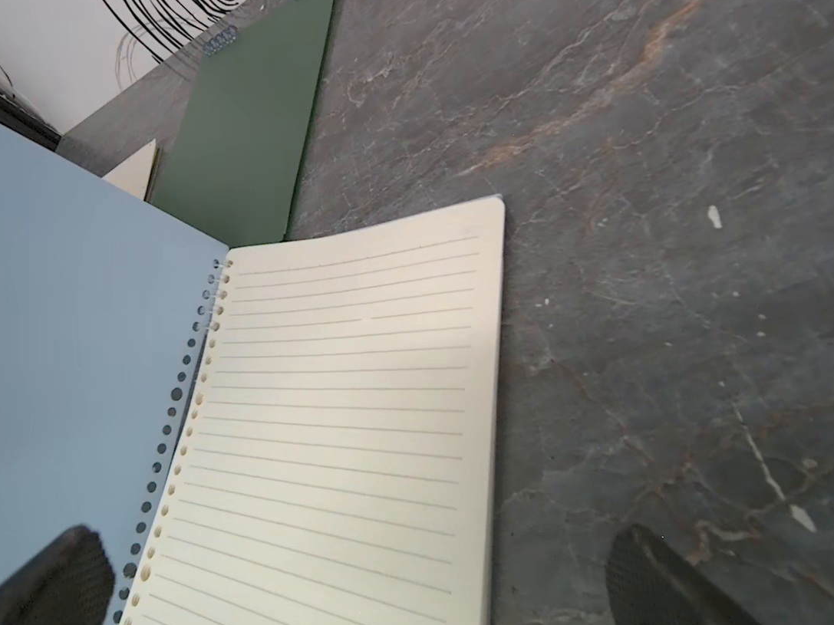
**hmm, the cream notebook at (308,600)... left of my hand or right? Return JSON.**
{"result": "left"}

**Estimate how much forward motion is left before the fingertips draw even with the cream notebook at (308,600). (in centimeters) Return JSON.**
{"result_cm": 6.5}

